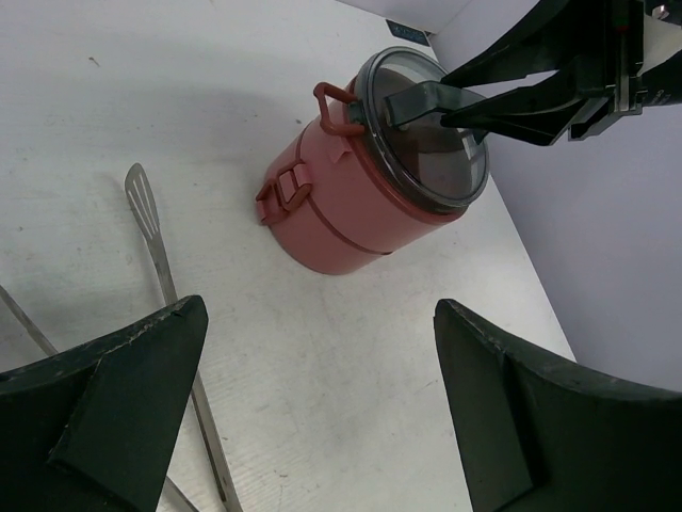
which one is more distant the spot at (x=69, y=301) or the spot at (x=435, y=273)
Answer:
The spot at (x=435, y=273).
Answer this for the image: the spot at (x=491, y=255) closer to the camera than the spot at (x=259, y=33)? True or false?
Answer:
False.
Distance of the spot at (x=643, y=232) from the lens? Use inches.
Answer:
About 24.6 in.
